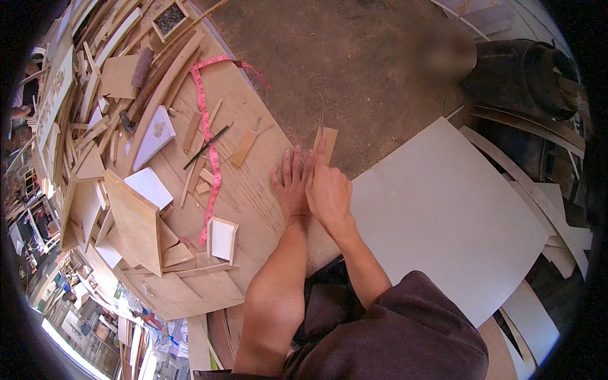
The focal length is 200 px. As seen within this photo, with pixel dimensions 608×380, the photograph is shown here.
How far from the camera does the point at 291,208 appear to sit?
44.0 cm

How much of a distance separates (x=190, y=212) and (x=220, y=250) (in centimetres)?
13.6

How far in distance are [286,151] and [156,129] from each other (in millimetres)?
328

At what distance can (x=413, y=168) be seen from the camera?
109.0 cm

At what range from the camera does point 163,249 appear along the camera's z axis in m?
0.474

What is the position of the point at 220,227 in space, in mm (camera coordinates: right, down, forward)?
(-213, 116, 472)

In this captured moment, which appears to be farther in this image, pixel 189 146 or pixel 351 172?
pixel 351 172

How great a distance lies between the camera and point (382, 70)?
1.003m

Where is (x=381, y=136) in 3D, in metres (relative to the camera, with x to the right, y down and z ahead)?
(0.508, -0.298, 1.146)

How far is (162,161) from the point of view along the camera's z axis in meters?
0.420

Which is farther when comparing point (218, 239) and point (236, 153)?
point (218, 239)

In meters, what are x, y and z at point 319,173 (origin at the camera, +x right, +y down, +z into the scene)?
(0.031, -0.017, 0.330)

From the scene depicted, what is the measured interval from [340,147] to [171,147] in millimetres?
948

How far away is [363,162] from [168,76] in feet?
3.677

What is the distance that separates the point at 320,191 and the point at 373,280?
0.630 ft

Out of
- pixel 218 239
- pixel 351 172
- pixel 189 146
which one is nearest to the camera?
pixel 189 146

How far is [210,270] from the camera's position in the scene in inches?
20.70

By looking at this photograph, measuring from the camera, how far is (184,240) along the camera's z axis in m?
0.494

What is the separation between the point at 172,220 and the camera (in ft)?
1.549

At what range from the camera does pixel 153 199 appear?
40.0 centimetres

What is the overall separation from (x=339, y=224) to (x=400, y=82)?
116.7cm

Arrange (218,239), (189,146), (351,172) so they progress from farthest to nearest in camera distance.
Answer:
(351,172) → (218,239) → (189,146)
